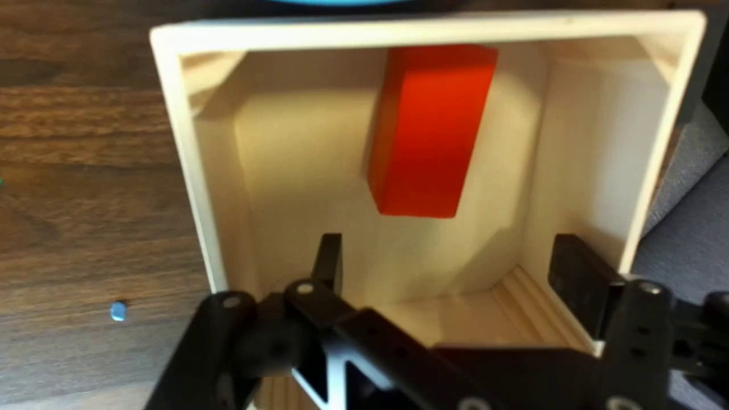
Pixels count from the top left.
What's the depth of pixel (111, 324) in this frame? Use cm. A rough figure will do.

Looks like 18 cm.

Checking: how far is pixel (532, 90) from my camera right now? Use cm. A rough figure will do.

Roughly 17 cm.

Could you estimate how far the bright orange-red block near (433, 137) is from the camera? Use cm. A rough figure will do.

Looks like 14 cm.

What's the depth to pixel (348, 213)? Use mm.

It's about 180 mm away.

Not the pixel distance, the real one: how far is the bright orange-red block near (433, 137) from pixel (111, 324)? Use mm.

That's roughly 161 mm.

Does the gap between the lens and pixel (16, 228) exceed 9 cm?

Yes.

